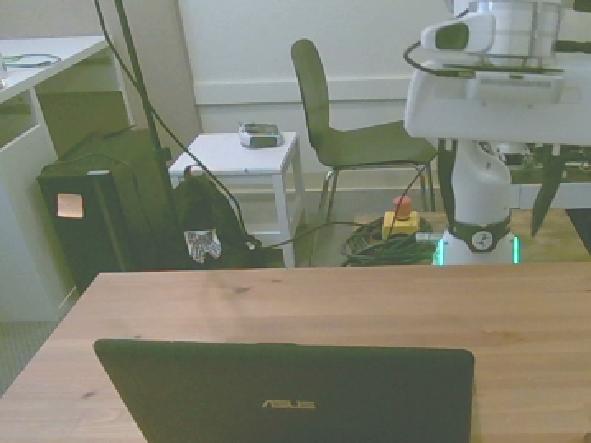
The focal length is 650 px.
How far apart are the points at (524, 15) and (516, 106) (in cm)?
8.3
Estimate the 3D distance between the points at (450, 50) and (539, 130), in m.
0.117
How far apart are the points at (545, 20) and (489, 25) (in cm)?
4.9
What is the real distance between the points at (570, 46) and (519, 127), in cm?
8.6
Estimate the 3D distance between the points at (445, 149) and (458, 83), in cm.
6.4
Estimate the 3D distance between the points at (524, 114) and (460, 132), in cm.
6.4
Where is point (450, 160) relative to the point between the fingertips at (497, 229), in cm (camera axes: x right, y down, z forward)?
-5.5, -6.6, -3.6
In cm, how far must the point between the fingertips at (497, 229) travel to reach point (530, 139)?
10.1
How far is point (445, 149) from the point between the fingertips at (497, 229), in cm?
10.5
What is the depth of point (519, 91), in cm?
62.2
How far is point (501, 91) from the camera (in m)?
0.623
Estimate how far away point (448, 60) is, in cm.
60.6
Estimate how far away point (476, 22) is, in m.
0.584
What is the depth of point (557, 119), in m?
0.627
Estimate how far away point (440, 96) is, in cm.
62.8
